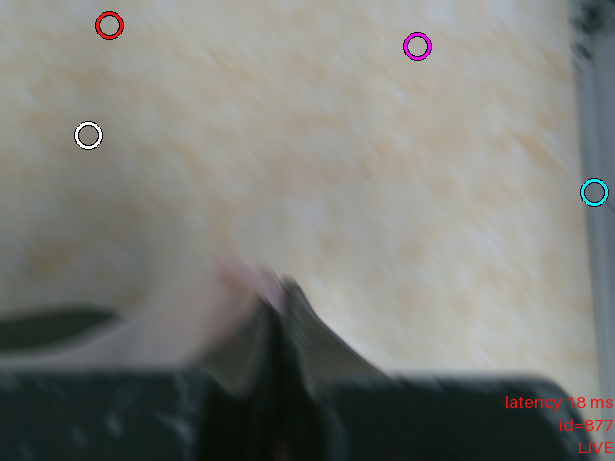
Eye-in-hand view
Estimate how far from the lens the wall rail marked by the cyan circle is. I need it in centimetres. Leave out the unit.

46.8

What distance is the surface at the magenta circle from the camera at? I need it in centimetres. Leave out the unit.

42.9

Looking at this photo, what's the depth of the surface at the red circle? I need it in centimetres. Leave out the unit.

38.3

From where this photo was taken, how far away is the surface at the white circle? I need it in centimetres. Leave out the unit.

37.6

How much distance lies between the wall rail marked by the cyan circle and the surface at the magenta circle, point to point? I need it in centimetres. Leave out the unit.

25.6

